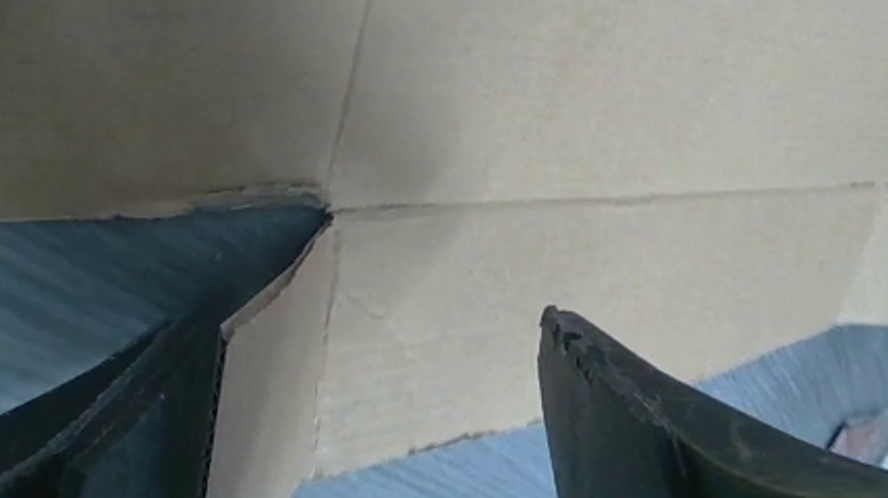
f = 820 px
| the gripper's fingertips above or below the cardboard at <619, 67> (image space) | below |
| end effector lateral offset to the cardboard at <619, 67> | 5.5 cm to the right |
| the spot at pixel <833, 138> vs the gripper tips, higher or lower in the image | higher |
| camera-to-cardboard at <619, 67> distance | 18.7 cm |
